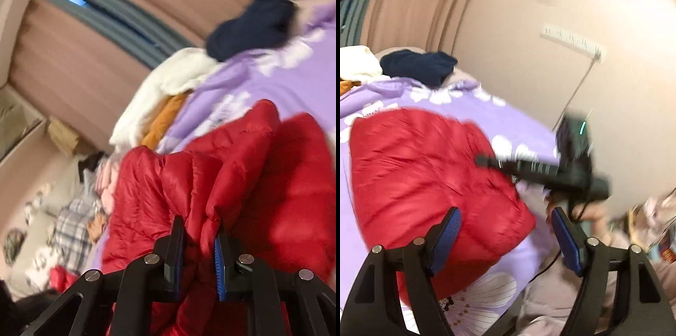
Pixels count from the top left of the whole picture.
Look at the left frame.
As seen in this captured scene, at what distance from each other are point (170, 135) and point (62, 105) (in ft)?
4.915

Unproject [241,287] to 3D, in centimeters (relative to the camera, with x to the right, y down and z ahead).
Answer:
(2.8, 4.9, 6.5)

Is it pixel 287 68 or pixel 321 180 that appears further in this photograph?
pixel 287 68

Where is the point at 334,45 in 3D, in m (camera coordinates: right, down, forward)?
(0.267, -0.215, 0.192)

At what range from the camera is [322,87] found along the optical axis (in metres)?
0.197

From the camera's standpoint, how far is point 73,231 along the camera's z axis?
1.102 m

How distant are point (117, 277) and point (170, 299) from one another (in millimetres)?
25

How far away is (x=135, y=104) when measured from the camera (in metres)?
0.759

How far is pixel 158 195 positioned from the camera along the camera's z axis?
152mm

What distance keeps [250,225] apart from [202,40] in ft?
4.243

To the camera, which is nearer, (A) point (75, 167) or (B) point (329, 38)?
(B) point (329, 38)

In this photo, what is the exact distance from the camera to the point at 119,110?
1.591 meters

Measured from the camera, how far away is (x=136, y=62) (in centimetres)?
127.9

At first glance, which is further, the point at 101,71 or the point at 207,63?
the point at 101,71

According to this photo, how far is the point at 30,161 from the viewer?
155.1cm

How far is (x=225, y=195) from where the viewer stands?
0.112 meters

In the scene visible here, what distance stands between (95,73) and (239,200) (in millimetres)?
1615
